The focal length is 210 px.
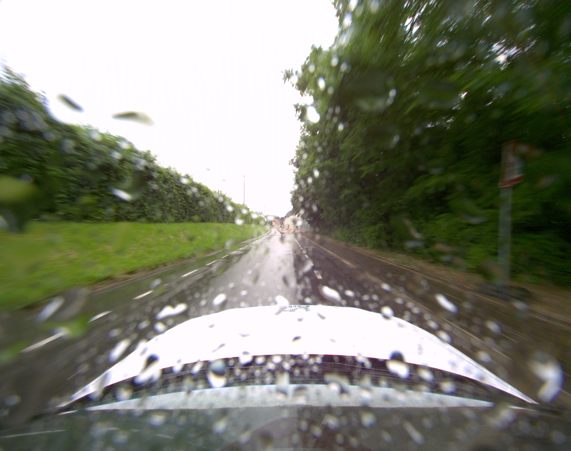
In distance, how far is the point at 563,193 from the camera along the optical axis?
13.2 feet

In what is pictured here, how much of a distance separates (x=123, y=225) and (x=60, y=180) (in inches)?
105

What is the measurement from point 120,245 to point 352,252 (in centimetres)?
1004

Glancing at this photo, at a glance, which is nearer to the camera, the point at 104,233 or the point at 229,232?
the point at 104,233

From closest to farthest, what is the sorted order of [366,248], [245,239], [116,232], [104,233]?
[104,233]
[116,232]
[366,248]
[245,239]

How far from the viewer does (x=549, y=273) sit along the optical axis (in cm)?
477

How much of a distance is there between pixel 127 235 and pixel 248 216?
42.6 meters

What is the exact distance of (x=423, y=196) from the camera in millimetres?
7060

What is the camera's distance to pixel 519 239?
16.0ft

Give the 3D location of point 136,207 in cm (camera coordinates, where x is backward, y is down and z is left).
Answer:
(-1151, -90, 825)

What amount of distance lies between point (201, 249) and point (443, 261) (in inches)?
440

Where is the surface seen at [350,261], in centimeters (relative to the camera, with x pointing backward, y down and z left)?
(-821, 143, -235)

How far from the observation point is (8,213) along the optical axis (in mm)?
6462

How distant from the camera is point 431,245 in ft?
24.5

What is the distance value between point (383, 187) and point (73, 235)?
38.2 feet

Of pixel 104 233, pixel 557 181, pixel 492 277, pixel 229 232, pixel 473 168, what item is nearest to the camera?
pixel 557 181

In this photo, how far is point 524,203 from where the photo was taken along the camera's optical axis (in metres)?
4.99

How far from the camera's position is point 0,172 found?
6.09 m

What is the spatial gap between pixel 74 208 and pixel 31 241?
3.07 meters

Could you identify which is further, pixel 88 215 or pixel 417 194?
pixel 88 215

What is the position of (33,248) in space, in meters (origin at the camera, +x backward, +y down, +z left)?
(-5.43, 0.61, 6.50)

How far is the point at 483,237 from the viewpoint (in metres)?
5.40
